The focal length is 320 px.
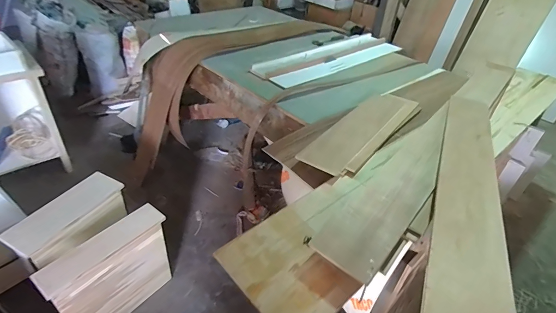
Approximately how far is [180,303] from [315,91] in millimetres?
1387

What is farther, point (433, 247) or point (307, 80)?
point (307, 80)

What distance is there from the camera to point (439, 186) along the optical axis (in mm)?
1002

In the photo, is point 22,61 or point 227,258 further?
point 22,61

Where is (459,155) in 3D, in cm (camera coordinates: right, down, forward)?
(65.6, -0.5, 116.9)

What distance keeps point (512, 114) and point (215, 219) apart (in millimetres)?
1802

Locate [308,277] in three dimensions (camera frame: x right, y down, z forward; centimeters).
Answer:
(7.9, 31.3, 83.3)

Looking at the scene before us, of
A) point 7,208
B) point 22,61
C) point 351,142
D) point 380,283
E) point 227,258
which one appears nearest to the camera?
point 227,258

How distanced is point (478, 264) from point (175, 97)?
198.9 centimetres

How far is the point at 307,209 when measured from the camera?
3.328 ft

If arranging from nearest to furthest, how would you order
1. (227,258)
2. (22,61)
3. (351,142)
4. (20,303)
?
(227,258), (351,142), (20,303), (22,61)

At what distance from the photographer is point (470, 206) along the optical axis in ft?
2.906

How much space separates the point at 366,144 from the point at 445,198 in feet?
1.332

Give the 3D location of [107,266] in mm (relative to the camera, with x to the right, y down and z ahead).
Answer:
(-701, 452, 1329)

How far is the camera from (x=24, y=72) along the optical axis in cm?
222.9

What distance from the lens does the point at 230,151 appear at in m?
2.942

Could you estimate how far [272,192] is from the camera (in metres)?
2.263

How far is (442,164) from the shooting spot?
112.0 centimetres

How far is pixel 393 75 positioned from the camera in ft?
7.485

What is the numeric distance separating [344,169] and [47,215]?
1340mm

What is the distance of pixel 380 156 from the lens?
4.111 ft

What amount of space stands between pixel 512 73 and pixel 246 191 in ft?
6.681

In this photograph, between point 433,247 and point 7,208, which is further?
point 7,208
